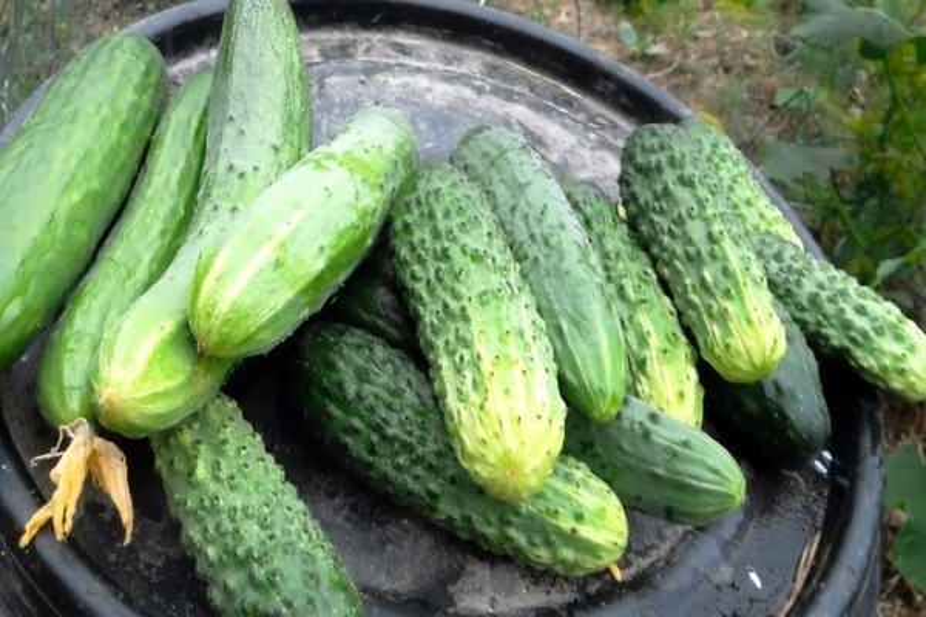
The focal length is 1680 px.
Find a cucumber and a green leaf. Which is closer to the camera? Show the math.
Cucumber: pixel (125, 255), depth ≈ 71.5 cm
Green leaf: pixel (800, 161), depth ≈ 106.2 cm
Comparison: 71.5 < 106.2
Answer: cucumber
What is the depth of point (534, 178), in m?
0.768
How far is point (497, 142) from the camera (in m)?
0.790
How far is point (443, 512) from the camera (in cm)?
70.0
